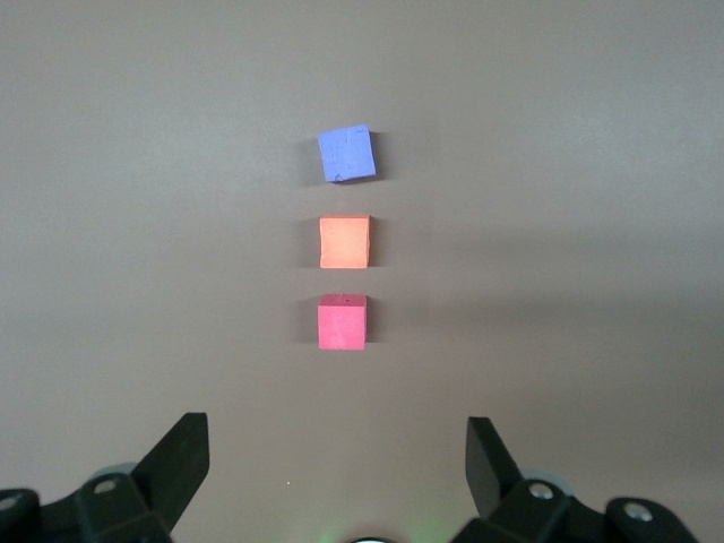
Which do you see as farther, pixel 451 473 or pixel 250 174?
pixel 451 473

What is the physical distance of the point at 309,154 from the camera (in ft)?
1.916

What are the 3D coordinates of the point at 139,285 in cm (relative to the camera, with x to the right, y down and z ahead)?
(-32.4, 1.3, 62.6)

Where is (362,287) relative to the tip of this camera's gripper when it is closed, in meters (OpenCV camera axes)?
(0.006, -0.046, 0.452)

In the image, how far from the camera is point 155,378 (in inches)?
25.72

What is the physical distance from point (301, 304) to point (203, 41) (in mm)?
369

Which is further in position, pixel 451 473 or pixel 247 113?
pixel 451 473

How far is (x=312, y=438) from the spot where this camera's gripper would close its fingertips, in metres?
0.536

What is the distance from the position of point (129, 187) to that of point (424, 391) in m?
0.507

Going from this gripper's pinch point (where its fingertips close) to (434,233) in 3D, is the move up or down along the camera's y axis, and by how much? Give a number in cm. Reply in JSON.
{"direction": "up", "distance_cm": 12.0}

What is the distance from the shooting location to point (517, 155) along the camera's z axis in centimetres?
57.5

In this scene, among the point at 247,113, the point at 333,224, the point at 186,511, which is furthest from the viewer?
the point at 186,511

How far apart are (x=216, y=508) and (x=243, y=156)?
54.6 cm

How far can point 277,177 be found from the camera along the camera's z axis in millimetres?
591

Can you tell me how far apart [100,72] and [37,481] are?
631mm

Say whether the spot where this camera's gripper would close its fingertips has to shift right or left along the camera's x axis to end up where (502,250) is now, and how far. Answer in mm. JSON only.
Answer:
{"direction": "right", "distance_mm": 198}

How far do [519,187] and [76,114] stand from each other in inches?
23.70

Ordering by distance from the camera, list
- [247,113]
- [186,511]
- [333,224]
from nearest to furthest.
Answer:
[333,224] < [247,113] < [186,511]

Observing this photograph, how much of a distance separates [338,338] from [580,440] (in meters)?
0.398

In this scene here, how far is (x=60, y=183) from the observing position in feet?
1.974

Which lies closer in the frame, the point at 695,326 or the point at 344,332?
the point at 344,332

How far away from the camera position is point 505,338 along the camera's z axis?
622mm

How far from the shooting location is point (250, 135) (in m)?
0.582

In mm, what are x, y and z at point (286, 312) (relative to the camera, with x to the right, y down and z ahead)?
(-113, 52, 627)

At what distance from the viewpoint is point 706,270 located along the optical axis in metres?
0.595

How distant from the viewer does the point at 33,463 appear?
0.687 meters

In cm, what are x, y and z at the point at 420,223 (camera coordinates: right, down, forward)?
(7.4, -7.2, 59.6)
